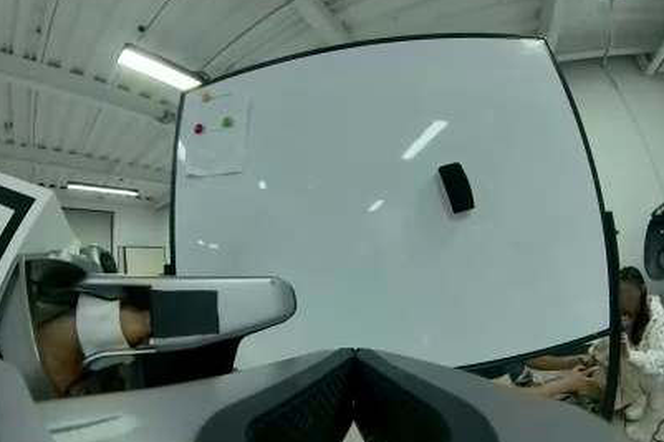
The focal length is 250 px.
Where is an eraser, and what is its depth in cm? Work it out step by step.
Pixel: (457, 189)
Opposite edges: (449, 164), (465, 211)
Size in the image = sqrt((465 - 449)^2 + (211 - 164)^2) = 50 px
Physical size ≈ 10.3 cm
Distance = focal length * physical size / size in the image = 250 * 10.3 / 50 = 51.5 cm
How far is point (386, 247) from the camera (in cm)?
51.3
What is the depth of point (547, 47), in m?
0.504
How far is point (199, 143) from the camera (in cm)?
56.0
